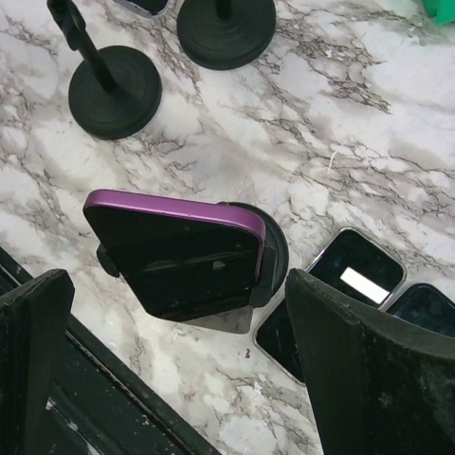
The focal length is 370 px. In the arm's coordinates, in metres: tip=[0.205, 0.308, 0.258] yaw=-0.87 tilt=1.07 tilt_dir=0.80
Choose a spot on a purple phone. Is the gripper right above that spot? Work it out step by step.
Purple phone: pixel (186, 255)
Spot straight below the gripper: (188, 282)
Gap right in the picture ~ 0.003 m
Gap up in the picture ~ 0.009 m
Picture right, in the arm's axes = (cos(yaw), sin(yaw)) = (cos(-0.87), sin(-0.87)) = (0.645, -0.764)
Picture up, in the arm's axes = (-sin(yaw), cos(yaw)) = (0.764, 0.645)
Move = gap right * picture right + gap up * picture up = 0.003 * (0.645, -0.764) + 0.009 * (0.764, 0.645) = (0.009, 0.004) m
Goal = tip + move = (0.205, 0.308) + (0.009, 0.004) = (0.214, 0.312) m
Distance to move = sqrt(0.009**2 + 0.004**2) = 0.010 m
Lined up (within 0.02 m)? 0.010 < 0.02, so yes
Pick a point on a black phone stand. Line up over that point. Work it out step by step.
Black phone stand: pixel (222, 33)
Spot straight below the gripper: (188, 282)
Gap right in the picture ~ 0.005 m
Gap up in the picture ~ 0.279 m
Picture right, in the arm's axes = (cos(yaw), sin(yaw)) = (cos(-0.87), sin(-0.87)) = (0.645, -0.764)
Picture up, in the arm's axes = (-sin(yaw), cos(yaw)) = (0.764, 0.645)
Move = gap right * picture right + gap up * picture up = 0.005 * (0.645, -0.764) + 0.279 * (0.764, 0.645) = (0.216, 0.176) m
Goal = tip + move = (0.205, 0.308) + (0.216, 0.176) = (0.421, 0.484) m
Distance to move = sqrt(0.216**2 + 0.176**2) = 0.279 m
Already lined up (within 0.02 m)? 0.279 >= 0.02, so no
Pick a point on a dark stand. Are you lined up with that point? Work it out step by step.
Dark stand: pixel (115, 92)
Spot straight below the gripper: (188, 282)
Gap right in the picture ~ -0.118 m
Gap up in the picture ~ 0.225 m
Picture right, in the arm's axes = (cos(yaw), sin(yaw)) = (cos(-0.87), sin(-0.87)) = (0.645, -0.764)
Picture up, in the arm's axes = (-sin(yaw), cos(yaw)) = (0.764, 0.645)
Move = gap right * picture right + gap up * picture up = -0.118 * (0.645, -0.764) + 0.225 * (0.764, 0.645) = (0.096, 0.235) m
Goal = tip + move = (0.205, 0.308) + (0.096, 0.235) = (0.301, 0.543) m
Distance to move = sqrt(0.096**2 + 0.235**2) = 0.254 m
Lined up (within 0.02 m)? 0.254 >= 0.02, so no
